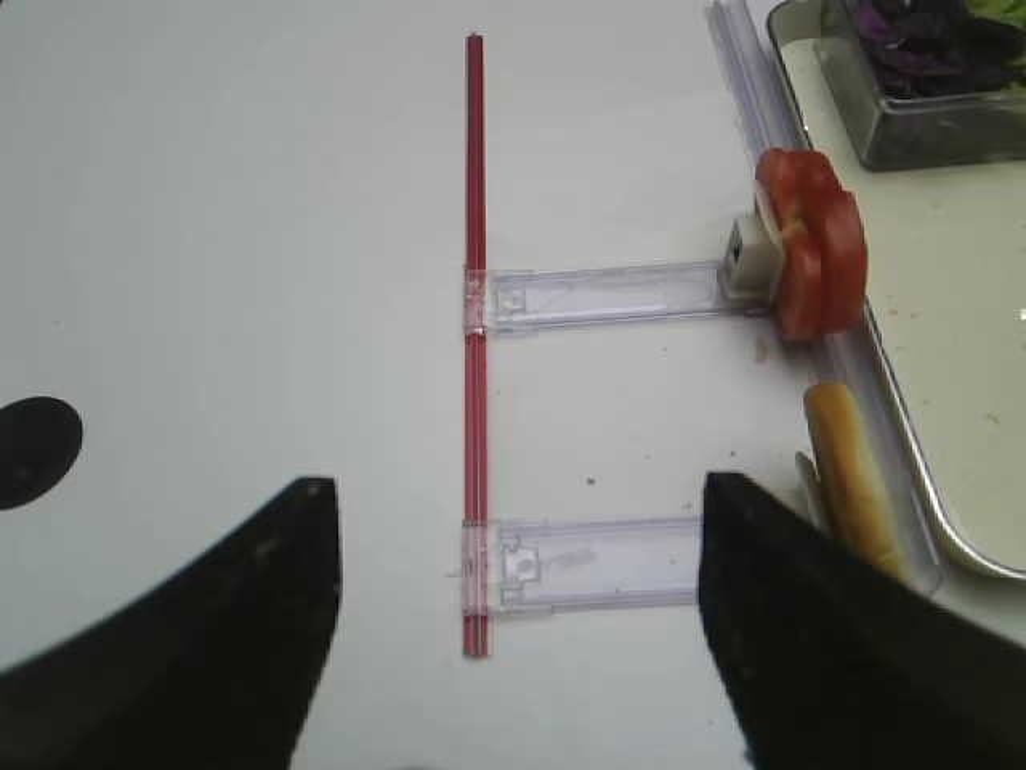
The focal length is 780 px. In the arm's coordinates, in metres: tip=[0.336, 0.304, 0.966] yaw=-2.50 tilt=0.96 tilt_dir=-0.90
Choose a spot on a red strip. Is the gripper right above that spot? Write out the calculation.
Red strip: at (475, 421)
Where the gripper would land: (538, 732)
Offset right in the picture ≈ -0.026 m
Offset up in the picture ≈ 0.133 m
Picture right, in the arm's axes = (cos(yaw), sin(yaw)) = (cos(-2.50), sin(-2.50)) = (-0.801, -0.598)
Picture up, in the arm's axes = (-sin(yaw), cos(yaw)) = (0.598, -0.801)
Move = offset right · picture right + offset up · picture up = -0.026 · (-0.801, -0.598) + 0.133 · (0.598, -0.801) = (0.100, -0.091) m
Target = tip + move = (0.336, 0.304) + (0.100, -0.091) = (0.436, 0.213) m
Length of the move = √(0.100² + (-0.091)²) = 0.135 m
Lined up (within 0.02 m)? 0.135 ≥ 0.02, so no
